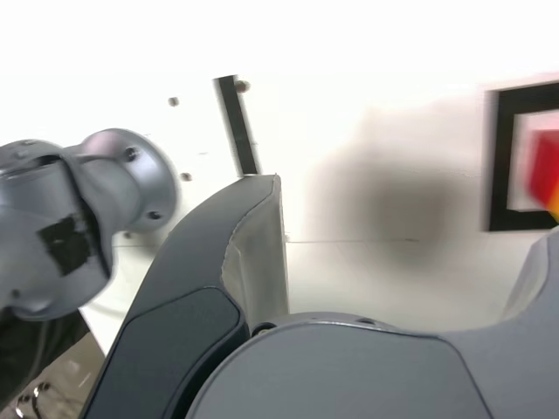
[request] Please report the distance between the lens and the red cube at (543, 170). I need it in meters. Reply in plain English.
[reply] The camera is 0.209 metres from the red cube at (543, 170).
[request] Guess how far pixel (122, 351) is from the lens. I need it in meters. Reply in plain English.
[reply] Roughly 0.064 metres from the viewpoint.
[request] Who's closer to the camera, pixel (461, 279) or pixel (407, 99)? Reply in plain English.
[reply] Pixel (407, 99), it seems.
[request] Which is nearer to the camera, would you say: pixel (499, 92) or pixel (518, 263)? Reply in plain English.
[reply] Pixel (499, 92) is in front.
